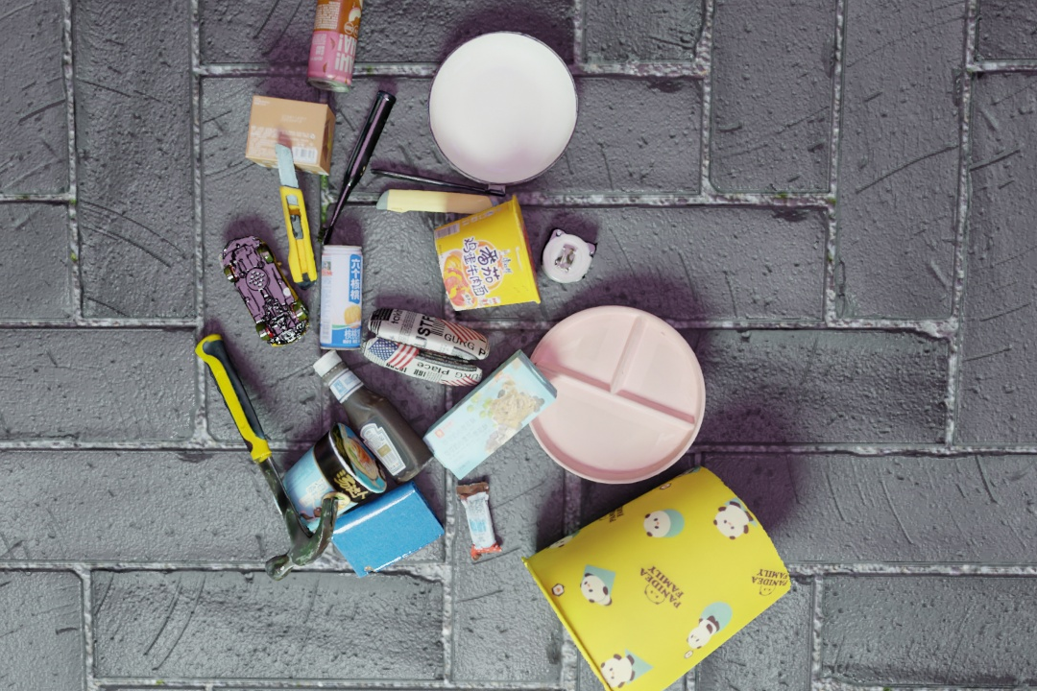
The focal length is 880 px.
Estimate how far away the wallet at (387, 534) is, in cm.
116.3
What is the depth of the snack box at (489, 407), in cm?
114.2
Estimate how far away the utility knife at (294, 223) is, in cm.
110.8
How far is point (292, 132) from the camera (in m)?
1.073
